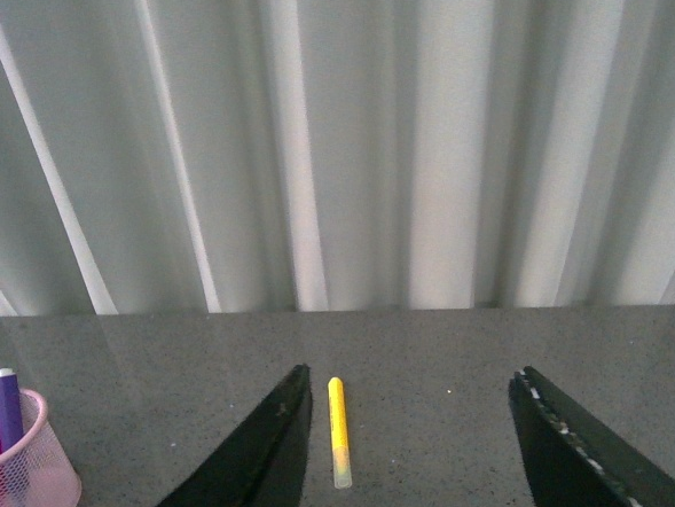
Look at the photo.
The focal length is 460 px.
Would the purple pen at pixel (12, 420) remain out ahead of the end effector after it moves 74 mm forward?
Yes
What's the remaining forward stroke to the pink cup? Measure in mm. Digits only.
149
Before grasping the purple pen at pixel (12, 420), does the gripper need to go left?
Yes
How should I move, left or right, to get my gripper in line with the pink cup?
left
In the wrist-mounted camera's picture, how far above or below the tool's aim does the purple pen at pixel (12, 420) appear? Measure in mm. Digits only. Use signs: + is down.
210
